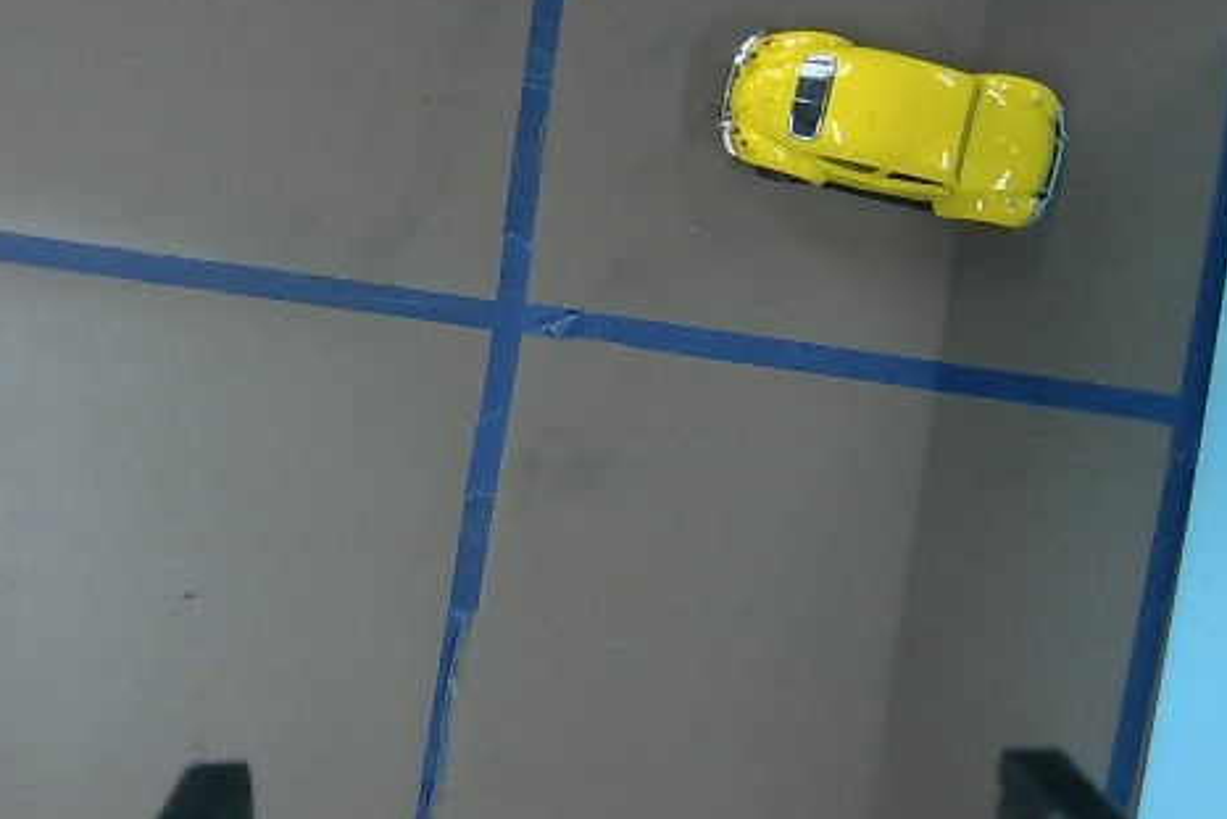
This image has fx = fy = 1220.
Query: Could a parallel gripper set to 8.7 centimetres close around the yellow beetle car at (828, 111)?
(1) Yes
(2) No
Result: 1
